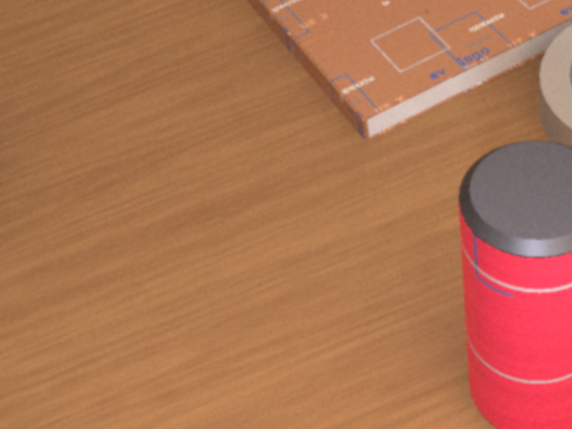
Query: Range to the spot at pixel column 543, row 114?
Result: 59.7 centimetres
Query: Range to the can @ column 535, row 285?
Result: 40.8 centimetres
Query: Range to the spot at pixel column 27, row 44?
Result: 70.9 centimetres
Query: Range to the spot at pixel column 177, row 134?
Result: 64.0 centimetres
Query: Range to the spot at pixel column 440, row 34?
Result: 63.4 centimetres
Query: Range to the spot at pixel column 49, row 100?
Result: 67.3 centimetres
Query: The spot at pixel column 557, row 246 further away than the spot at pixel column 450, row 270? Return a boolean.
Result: false
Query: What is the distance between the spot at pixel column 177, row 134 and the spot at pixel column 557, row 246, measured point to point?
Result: 29.3 centimetres
